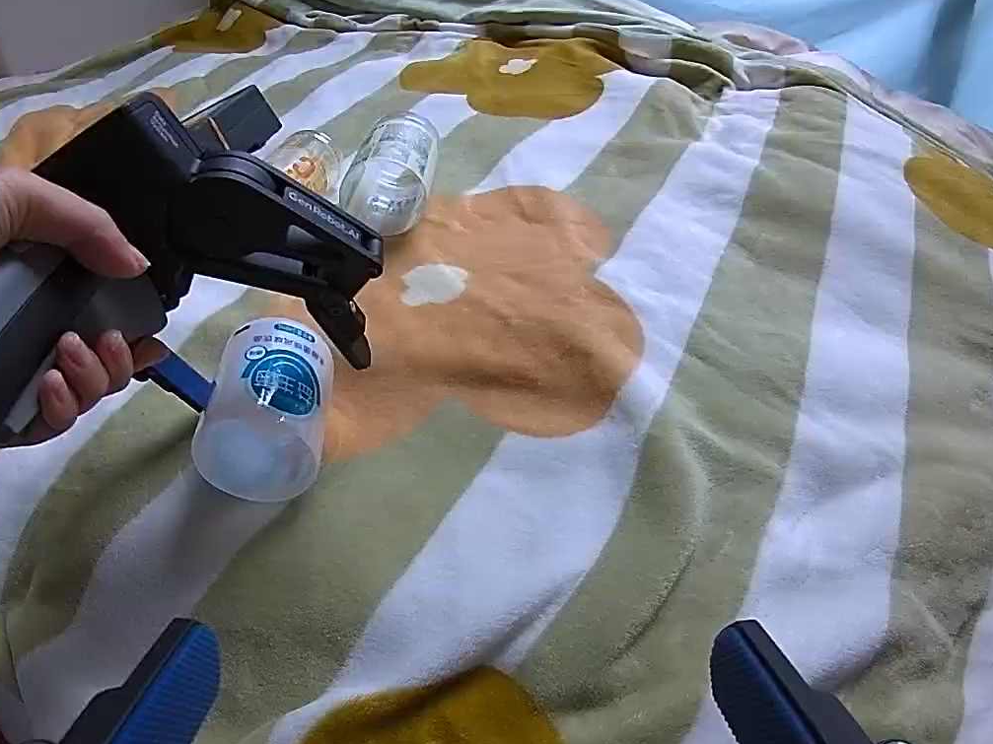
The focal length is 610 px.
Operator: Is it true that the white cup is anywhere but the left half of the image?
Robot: no
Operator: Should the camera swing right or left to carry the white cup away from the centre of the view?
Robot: right
